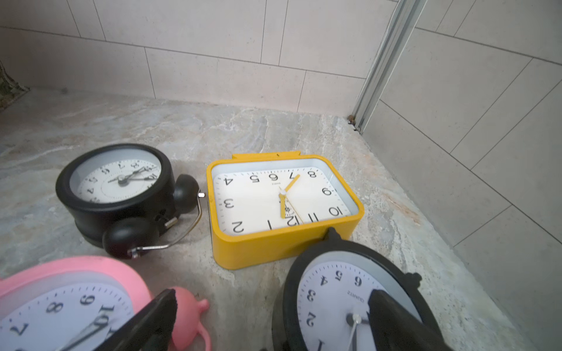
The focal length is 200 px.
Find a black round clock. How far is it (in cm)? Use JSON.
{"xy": [320, 309], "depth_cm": 13.1}
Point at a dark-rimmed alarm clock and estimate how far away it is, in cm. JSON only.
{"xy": [120, 193], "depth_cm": 16.1}
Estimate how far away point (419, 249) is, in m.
0.22
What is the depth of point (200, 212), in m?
0.18
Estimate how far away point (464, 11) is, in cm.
27.6
